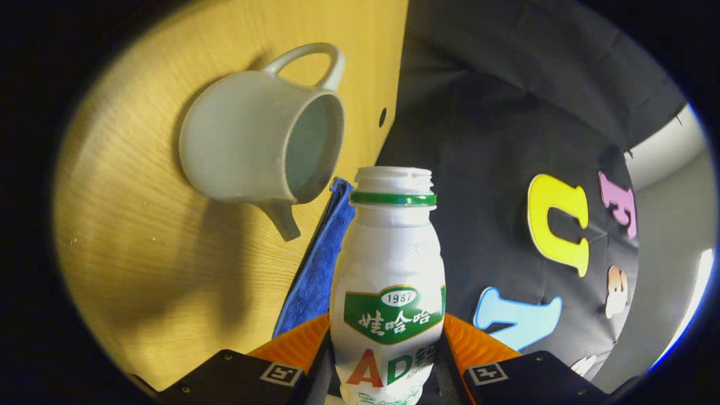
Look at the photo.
Prompt: Where along the depth axis is point (453, 255), counting from the camera? Answer in a sentence.
Response: In this image, the depth of point (453, 255) is roughly 0.44 m.

Prompt: Looking at this photo, what's the depth of point (478, 175)? Answer in a sentence.
Response: The camera is separated from point (478, 175) by 0.51 m.

Prompt: Say how far point (478, 175) is from point (520, 156). Answer in a sentence.
Response: In the real scene, point (478, 175) and point (520, 156) are separated by 0.19 m, point to point.

Prompt: What's the distance to point (280, 342) from the camera position? Answer in a sentence.
Response: The distance between the lens and point (280, 342) is 0.09 m.

Prompt: How far is point (280, 342) to point (437, 136)? Answer in a sentence.
Response: The Euclidean distance from point (280, 342) to point (437, 136) measures 0.63 m.

Prompt: How far is point (554, 112) from point (453, 255)? Answer in a sentence.
Response: distance from point (554, 112) to point (453, 255) is roughly 0.69 m

Prompt: Which is the closer of the two, point (446, 236) or point (437, 136)? Answer in a sentence.
Response: Looking at point (446, 236) and point (437, 136), the camera sits closer to point (446, 236).

Prompt: how far away is point (554, 112) from the camera in this shot
Answer in a sentence.
Response: The distance between the lens and point (554, 112) is 0.49 m.

